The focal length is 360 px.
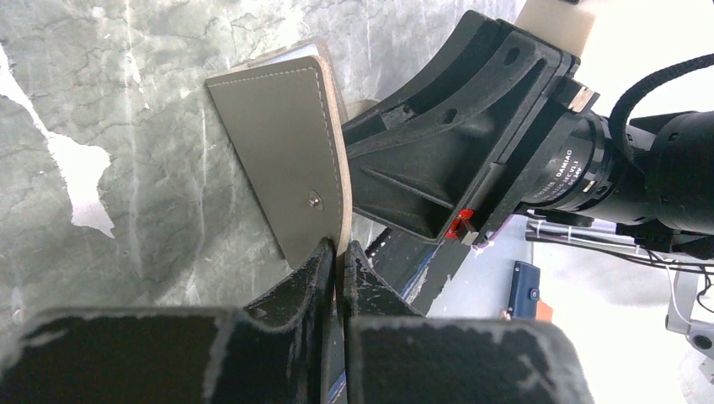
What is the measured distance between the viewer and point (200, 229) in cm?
16.3

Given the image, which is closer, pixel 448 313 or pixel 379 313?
pixel 379 313

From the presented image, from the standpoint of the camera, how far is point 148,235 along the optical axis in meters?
0.14

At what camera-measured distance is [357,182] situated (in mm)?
178

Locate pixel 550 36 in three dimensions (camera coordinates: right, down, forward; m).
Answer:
(0.084, -0.073, 0.156)

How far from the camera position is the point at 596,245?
2.210 ft

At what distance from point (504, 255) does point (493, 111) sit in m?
0.50

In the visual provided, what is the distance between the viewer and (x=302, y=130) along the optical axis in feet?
0.43

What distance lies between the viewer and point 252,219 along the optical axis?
18.5 cm

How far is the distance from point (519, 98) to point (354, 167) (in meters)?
0.08

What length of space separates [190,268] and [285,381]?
0.406ft

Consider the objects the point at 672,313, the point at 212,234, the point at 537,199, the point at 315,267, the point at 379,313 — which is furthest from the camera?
the point at 672,313

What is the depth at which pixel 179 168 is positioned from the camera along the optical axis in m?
0.15

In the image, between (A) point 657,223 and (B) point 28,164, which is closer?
(B) point 28,164

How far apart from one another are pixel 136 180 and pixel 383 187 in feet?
0.35

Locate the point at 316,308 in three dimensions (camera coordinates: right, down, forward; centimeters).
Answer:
(-0.9, 2.4, 8.2)

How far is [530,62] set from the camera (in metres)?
0.14

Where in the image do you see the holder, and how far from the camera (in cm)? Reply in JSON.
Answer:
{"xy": [283, 144], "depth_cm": 14.3}
